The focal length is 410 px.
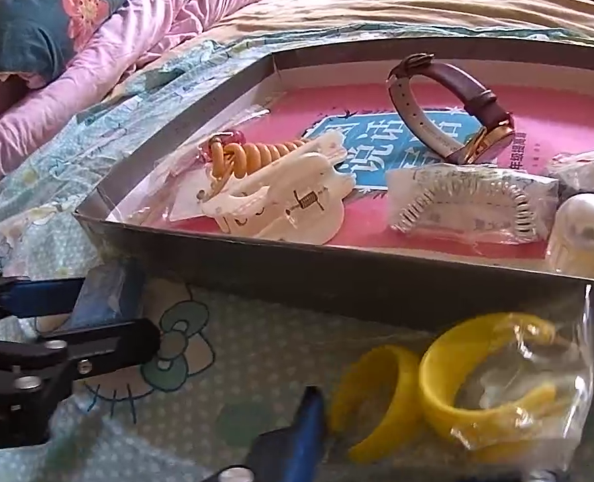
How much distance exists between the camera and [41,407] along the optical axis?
0.101 metres

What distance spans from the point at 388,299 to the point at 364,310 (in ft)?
0.047

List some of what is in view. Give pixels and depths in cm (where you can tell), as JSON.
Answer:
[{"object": "tray", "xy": [390, 301], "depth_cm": 12.8}, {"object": "bagged yellow bangles", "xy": [458, 388]}, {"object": "watch", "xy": [451, 106]}]

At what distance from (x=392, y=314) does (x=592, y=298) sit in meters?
0.066

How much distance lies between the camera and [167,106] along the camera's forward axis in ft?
1.530

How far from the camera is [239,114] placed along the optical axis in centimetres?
32.1

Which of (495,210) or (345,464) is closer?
(345,464)

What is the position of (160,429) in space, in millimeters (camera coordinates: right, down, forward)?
(-55, 68, 138)

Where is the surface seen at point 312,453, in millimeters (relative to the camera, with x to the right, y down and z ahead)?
(2, 53, 93)

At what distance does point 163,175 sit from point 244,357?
6.38 inches

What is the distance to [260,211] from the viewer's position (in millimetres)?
168

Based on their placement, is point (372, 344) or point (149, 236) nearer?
point (372, 344)

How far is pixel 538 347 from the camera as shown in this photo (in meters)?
0.081

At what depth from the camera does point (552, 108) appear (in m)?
0.218

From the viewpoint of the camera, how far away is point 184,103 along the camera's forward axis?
1.446 feet

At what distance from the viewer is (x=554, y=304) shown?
9.2 cm

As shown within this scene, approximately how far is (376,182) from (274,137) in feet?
0.347

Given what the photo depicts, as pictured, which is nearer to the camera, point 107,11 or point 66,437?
point 66,437
